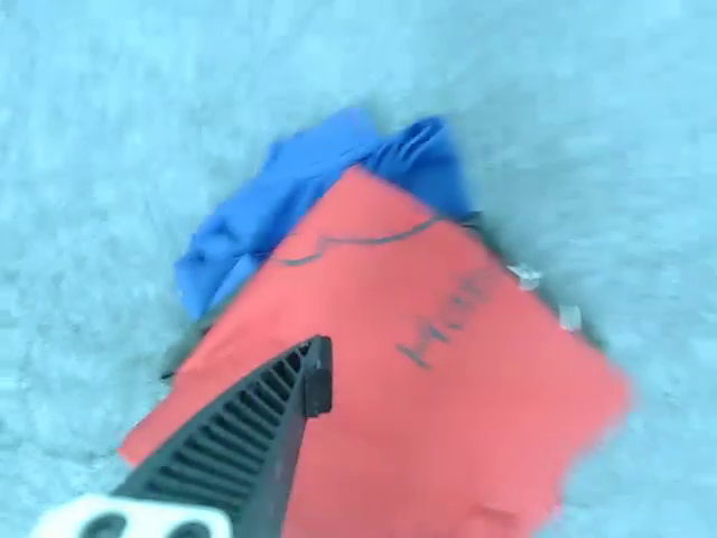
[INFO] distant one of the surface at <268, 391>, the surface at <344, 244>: The surface at <344, 244>.
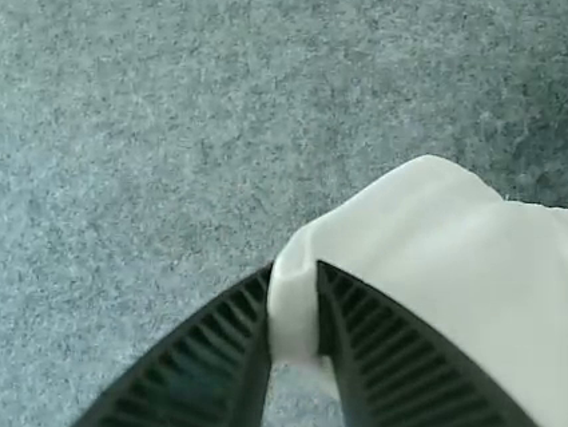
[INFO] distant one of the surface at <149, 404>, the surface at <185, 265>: The surface at <185, 265>.
